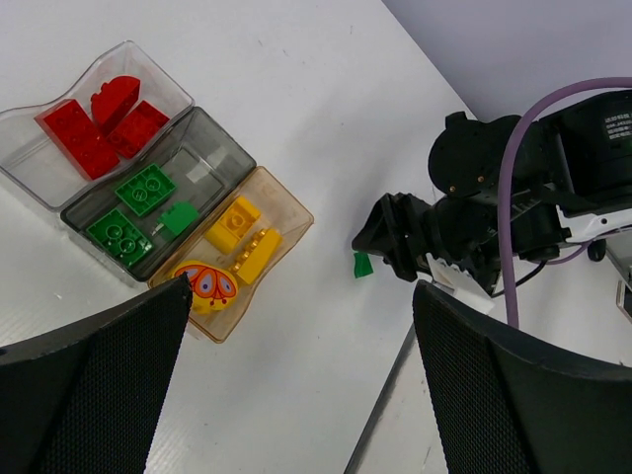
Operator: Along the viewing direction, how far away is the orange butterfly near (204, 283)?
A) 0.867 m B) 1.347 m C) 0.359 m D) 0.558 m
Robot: C
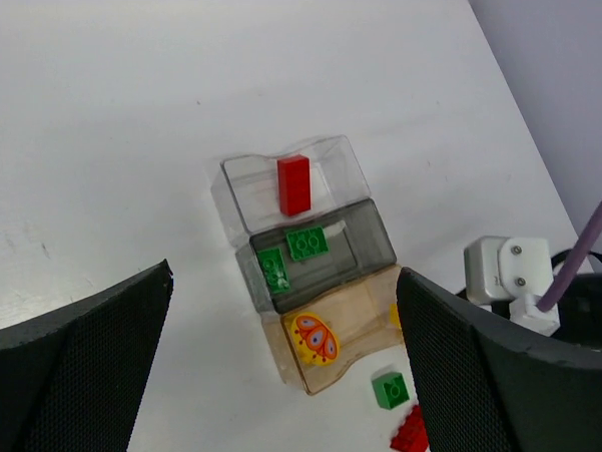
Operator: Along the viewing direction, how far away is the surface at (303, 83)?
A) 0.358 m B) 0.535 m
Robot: B
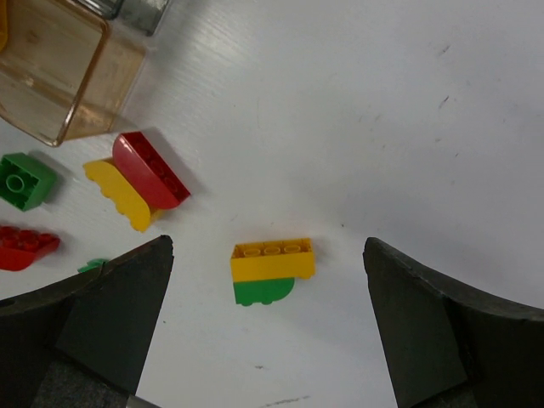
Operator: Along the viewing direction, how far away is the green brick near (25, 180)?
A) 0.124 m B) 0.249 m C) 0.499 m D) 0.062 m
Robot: B
